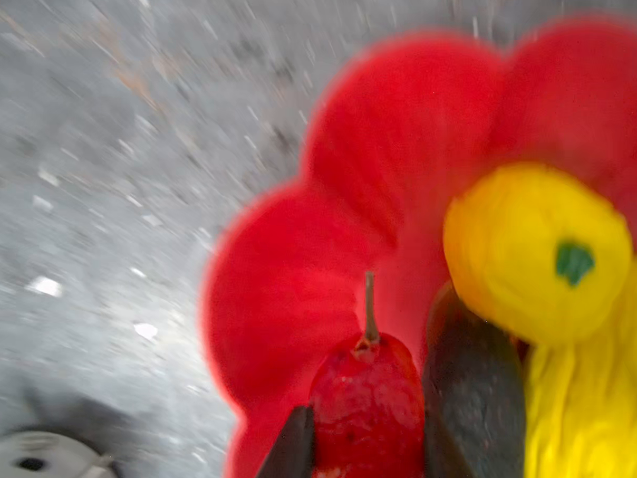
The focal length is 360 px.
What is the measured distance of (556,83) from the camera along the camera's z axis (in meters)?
0.129

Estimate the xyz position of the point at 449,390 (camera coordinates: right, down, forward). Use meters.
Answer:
(0.053, 0.056, 0.138)

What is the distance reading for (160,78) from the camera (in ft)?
0.605

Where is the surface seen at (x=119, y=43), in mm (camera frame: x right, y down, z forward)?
(-94, -89, 185)

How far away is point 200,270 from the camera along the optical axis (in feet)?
0.631

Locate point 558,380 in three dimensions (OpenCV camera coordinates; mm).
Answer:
(98, 54, 134)

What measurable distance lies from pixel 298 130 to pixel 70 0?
4.75 inches

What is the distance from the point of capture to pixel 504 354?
0.454 feet

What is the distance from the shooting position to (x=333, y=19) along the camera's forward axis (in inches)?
6.80

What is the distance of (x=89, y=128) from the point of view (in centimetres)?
19.0

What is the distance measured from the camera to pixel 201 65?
0.182 metres

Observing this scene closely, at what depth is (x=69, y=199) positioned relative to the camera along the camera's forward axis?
7.68 inches

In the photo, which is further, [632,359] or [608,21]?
[608,21]

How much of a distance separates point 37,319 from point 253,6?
0.594 ft

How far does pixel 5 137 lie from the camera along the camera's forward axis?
195 mm

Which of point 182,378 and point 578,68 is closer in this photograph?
point 578,68

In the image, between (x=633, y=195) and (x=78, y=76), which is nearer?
(x=633, y=195)

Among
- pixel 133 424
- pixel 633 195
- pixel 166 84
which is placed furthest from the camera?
pixel 133 424

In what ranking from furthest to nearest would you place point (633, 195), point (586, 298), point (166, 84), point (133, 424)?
point (133, 424) → point (166, 84) → point (633, 195) → point (586, 298)

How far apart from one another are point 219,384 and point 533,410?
126 mm

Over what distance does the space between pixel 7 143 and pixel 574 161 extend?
0.269 m

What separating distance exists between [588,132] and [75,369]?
268mm

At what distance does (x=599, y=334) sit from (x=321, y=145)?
132 mm
